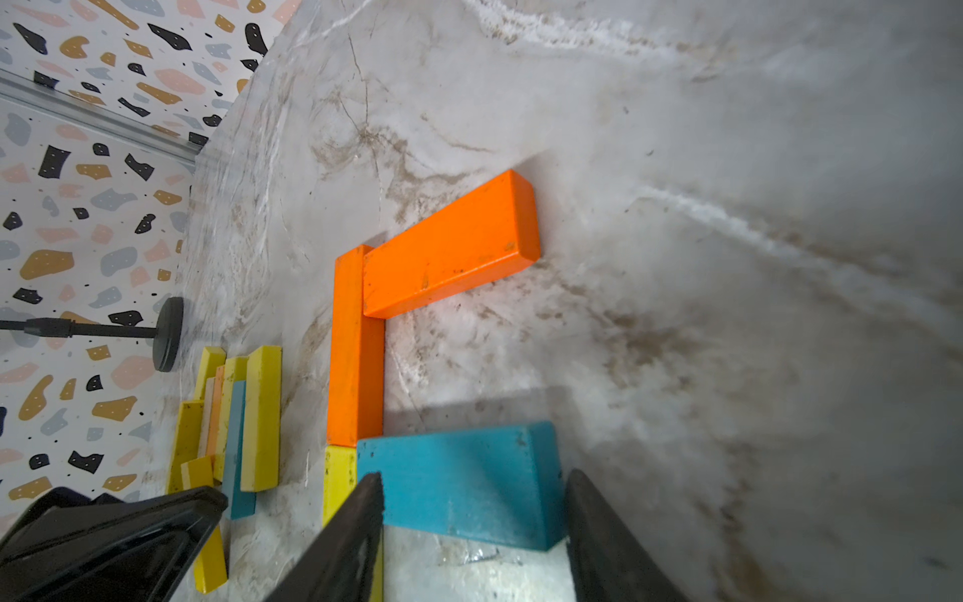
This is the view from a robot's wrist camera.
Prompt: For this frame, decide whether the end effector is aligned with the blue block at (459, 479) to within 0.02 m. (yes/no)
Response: Yes

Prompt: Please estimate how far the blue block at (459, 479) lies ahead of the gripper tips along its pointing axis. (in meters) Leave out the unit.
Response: 0.009

